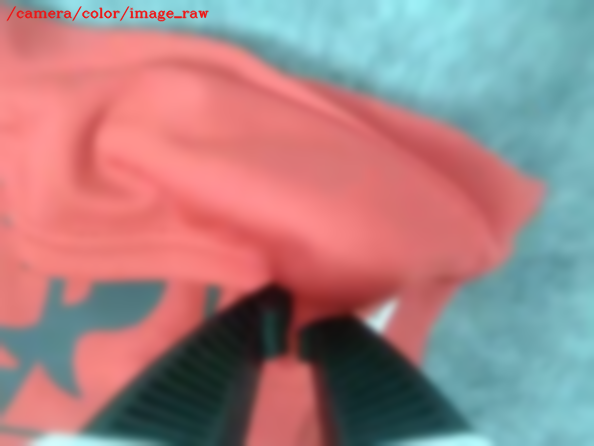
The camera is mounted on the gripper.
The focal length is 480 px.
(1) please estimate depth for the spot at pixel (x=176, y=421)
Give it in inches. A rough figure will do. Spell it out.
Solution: Three inches.
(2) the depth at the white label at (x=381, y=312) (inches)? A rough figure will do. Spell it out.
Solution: Six inches.
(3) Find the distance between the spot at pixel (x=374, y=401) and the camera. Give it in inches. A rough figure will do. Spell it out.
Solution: Four inches.
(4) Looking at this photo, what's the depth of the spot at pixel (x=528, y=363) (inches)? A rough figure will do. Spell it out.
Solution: Six inches.
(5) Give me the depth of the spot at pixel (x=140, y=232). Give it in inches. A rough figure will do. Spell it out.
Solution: Five inches.
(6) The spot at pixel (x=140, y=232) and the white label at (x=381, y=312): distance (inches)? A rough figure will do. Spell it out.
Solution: Three inches.
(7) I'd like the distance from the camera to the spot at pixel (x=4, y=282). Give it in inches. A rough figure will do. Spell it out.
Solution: Six inches.
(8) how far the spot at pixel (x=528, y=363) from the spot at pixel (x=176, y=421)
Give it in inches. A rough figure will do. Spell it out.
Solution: Five inches.
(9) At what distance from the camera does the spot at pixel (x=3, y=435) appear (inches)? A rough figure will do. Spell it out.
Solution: Six inches.
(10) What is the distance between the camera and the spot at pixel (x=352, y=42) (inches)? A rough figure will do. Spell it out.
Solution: Five inches.
